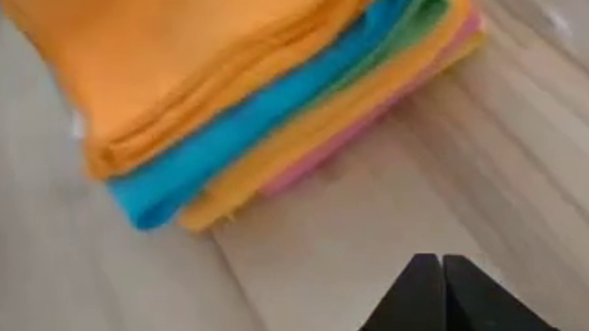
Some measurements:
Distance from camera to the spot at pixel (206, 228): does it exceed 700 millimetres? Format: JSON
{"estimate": false}
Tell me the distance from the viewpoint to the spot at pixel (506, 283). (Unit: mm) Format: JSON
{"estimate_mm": 285}
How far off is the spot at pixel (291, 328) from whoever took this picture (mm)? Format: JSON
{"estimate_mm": 318}
